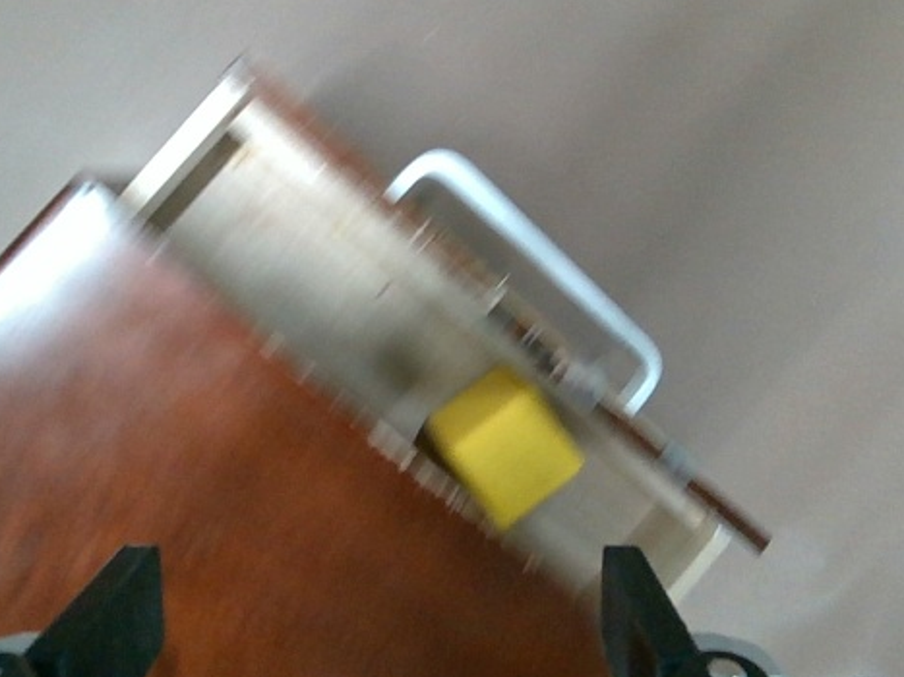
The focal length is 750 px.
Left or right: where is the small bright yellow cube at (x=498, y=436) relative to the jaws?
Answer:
Right, I think.
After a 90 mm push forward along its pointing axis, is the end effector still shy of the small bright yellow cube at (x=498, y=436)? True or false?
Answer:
true
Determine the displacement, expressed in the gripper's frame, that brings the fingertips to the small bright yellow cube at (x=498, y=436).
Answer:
It's 41 mm right, 24 mm down and 177 mm forward.
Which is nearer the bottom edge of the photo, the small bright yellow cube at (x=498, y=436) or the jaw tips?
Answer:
The jaw tips are nearer the bottom of the photo than the small bright yellow cube at (x=498, y=436).
